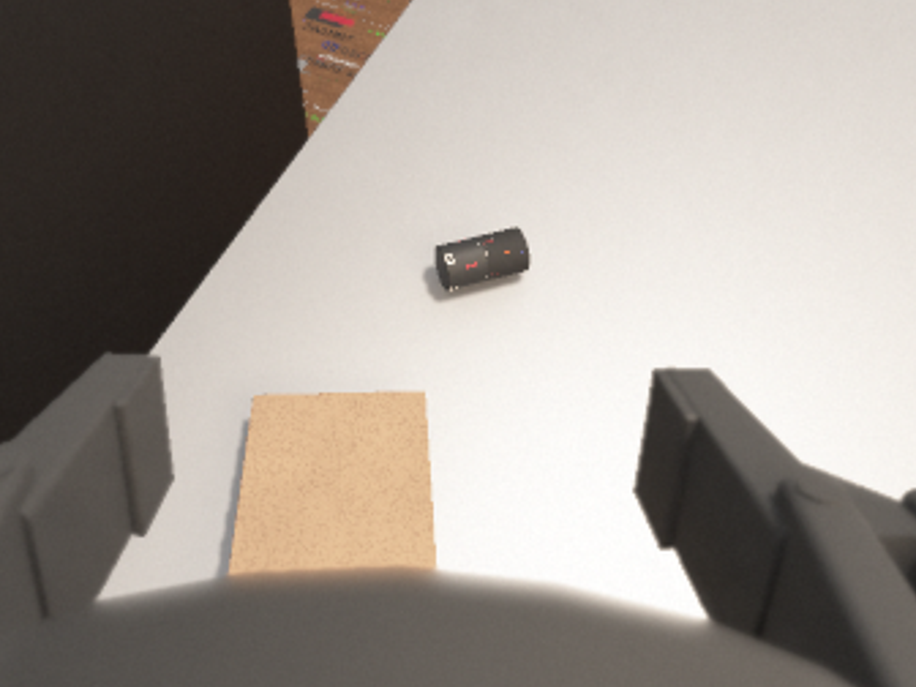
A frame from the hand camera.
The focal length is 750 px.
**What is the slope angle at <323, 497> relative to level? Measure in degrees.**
11

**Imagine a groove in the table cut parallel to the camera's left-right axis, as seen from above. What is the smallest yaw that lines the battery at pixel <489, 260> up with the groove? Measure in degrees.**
19

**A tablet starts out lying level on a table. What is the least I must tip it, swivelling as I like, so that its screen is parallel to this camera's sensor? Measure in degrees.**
32

